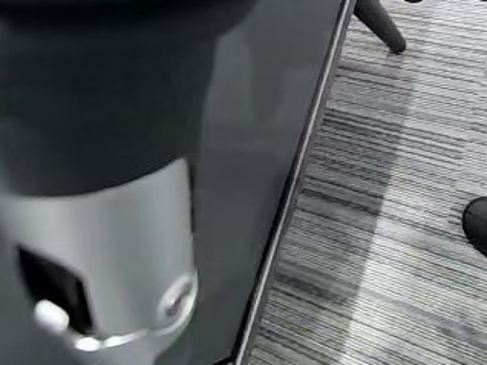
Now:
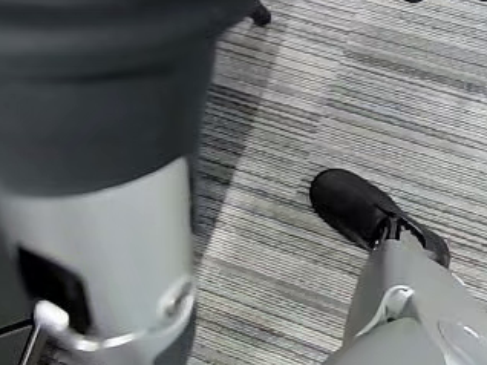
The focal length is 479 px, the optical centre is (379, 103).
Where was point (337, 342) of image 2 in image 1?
out of view
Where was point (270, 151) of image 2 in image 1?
[416, 179]
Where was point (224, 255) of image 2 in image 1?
[379, 287]
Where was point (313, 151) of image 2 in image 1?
[461, 178]
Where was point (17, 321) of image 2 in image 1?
[221, 358]
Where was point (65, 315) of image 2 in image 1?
on the gripper
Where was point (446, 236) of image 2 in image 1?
out of view
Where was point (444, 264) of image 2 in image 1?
out of view
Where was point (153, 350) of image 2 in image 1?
on the gripper
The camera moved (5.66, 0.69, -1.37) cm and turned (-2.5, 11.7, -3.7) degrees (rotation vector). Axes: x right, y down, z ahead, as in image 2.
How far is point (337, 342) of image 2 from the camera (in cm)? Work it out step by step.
In image 1: out of view, so can't triangulate
Depth by eye: about 55.1 cm
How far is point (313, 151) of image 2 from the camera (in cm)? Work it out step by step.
In image 1: (461, 178)
Lens distortion: small
With the camera's turn undone = (461, 178) rotated by (2.5, -11.7, 3.7) degrees = (358, 158)
Parallax in x = 358 - 313 = 45 px
Pixels from centre = 358 - 379 = -21 px
Depth = (focal length * move right - pixels from centre * move ahead) / parallax = (479 * 5.66 - (-21) * (-1.37)) / 45 = (2711.14 - 28.77) / 45 = 2682.37 / 45 = 59.6 cm
